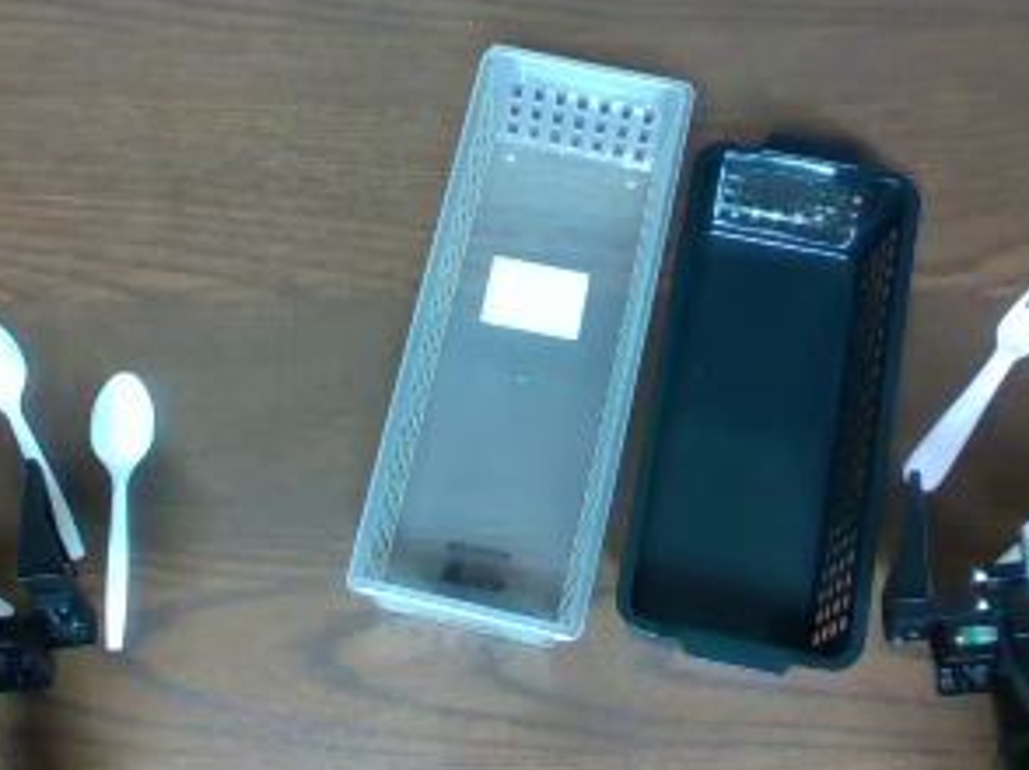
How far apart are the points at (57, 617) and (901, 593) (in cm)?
37.8
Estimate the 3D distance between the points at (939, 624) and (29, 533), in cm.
40.7
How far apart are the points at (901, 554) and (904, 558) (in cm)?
0.3
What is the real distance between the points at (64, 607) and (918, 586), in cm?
38.2
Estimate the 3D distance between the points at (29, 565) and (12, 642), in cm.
3.6
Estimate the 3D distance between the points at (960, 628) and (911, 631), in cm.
3.2
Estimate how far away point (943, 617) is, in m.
0.706
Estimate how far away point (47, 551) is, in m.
0.709
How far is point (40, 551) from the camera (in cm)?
71.0
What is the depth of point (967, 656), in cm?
69.8
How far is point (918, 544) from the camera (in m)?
0.733
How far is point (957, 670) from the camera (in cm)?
71.4
